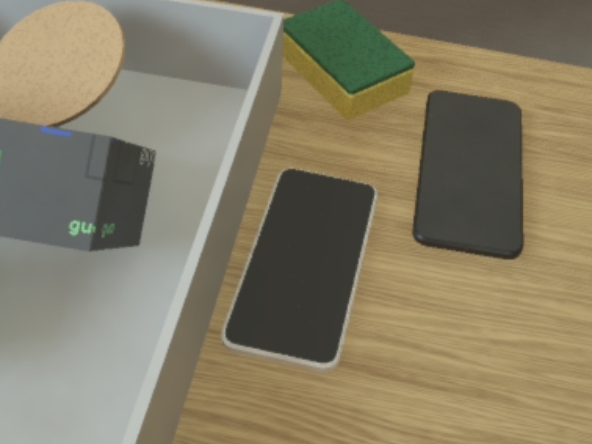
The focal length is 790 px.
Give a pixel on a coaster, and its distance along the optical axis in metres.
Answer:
[55, 63], 0.519 metres

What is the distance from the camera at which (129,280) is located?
0.490 m

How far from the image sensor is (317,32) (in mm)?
603

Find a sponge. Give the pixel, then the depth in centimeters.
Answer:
(346,58), 58.4 centimeters

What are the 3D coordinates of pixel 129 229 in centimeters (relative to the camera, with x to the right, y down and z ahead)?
(-9.8, 0.4, 47.8)

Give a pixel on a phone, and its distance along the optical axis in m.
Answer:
[303,272], 0.491 m

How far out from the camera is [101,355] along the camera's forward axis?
0.458 m

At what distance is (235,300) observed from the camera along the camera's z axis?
477 millimetres

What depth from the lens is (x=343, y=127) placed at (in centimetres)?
58.4

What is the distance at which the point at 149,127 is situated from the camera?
573mm

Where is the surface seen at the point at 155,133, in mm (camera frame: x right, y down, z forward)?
(-100, -63, 569)

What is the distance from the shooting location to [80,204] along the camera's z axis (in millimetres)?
420

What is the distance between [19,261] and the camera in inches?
19.53
